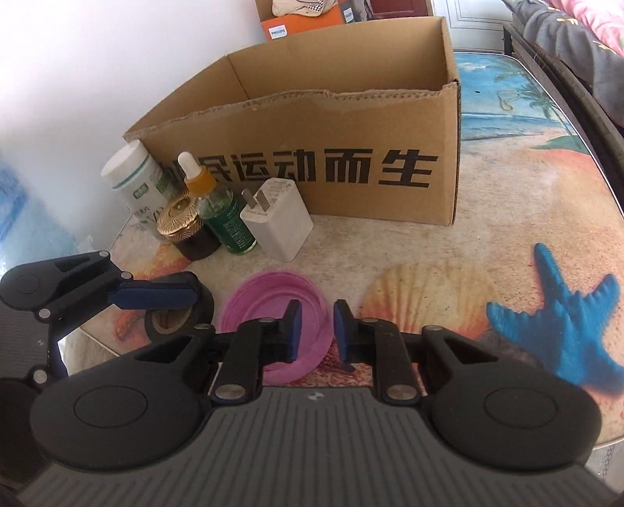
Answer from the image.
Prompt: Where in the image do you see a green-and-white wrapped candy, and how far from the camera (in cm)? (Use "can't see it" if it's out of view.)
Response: can't see it

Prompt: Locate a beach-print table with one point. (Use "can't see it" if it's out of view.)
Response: (507, 218)

